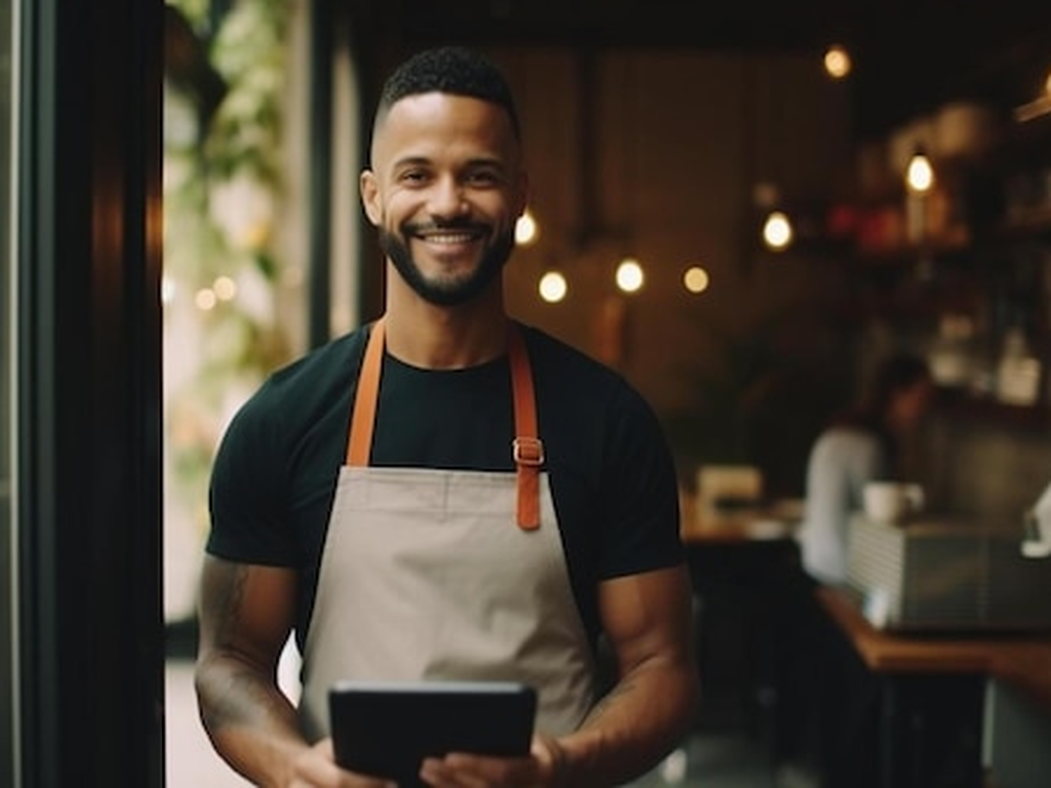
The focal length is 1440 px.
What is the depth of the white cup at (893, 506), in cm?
459.4
